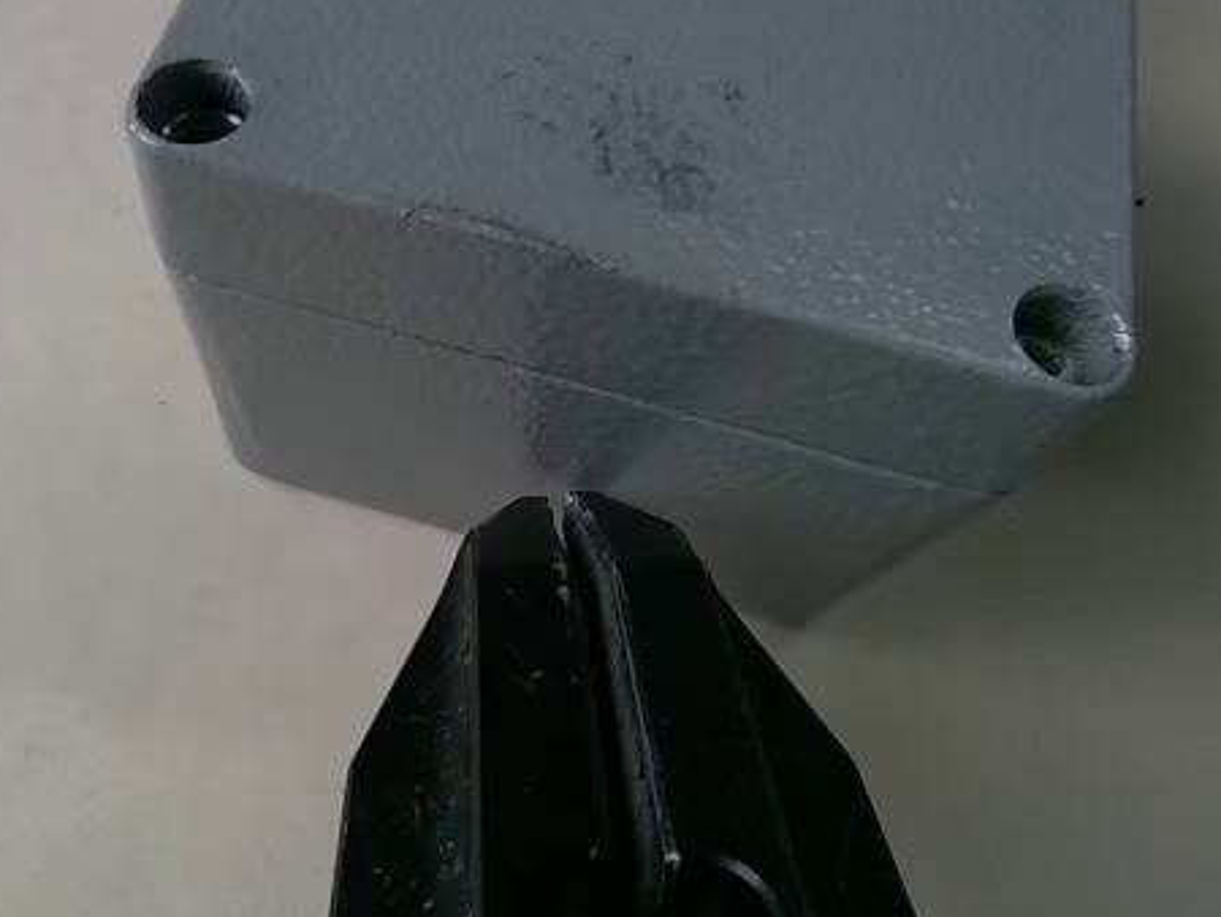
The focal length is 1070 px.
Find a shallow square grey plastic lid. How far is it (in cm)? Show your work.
Pixel: (695, 107)
Opposite edges: (137, 143), (1130, 143)
Span in pixels = 1130 - 137 = 993 px
True span ≈ 7.4 cm
Depth = focal length * true span / span in pixels = 1070 * 7.4 / 993 = 8.0 cm
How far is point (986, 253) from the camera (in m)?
0.075
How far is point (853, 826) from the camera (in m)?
0.062
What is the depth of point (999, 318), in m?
0.073
